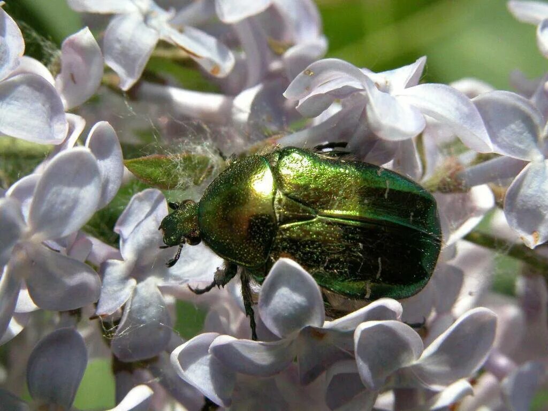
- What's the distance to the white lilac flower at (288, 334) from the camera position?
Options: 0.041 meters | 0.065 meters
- 0.065 meters
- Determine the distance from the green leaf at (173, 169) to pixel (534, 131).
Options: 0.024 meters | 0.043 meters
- 0.024 meters
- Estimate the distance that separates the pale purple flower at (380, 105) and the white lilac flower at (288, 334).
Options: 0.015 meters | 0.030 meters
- 0.015 meters
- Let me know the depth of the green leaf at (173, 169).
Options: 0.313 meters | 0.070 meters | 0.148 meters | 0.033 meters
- 0.070 meters
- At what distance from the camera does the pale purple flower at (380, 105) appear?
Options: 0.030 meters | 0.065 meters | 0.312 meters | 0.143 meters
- 0.065 meters
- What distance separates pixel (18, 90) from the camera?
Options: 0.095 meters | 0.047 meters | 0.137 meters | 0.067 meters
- 0.067 meters
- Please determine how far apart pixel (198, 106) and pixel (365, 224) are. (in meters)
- 0.020 meters
